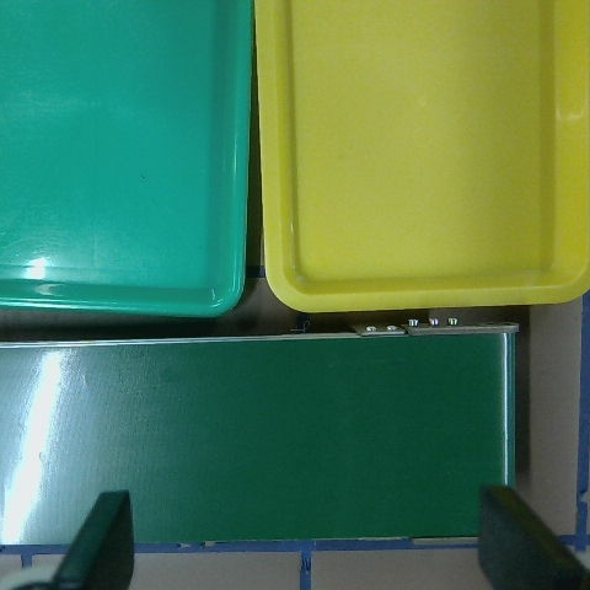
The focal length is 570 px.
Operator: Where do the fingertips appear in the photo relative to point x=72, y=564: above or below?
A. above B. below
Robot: A
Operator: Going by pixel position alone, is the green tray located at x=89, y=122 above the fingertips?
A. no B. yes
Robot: B
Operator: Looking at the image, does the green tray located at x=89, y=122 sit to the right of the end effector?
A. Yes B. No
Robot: B
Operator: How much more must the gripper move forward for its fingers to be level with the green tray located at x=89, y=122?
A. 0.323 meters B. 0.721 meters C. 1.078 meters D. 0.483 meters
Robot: A
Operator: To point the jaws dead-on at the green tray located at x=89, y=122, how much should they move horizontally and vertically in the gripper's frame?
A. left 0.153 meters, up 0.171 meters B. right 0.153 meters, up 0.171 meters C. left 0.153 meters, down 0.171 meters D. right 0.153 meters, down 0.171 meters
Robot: A
